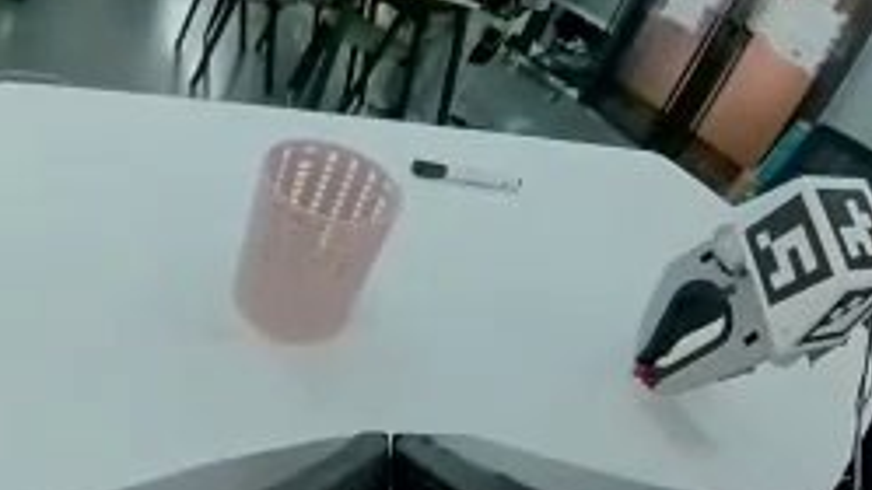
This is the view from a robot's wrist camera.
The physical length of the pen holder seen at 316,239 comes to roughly 12.9cm.
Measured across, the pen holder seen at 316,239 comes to 7.6cm.
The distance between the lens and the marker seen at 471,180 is 62.0cm.
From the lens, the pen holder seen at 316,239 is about 29.3cm away.
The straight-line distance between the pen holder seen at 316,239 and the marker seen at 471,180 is 35.6cm.
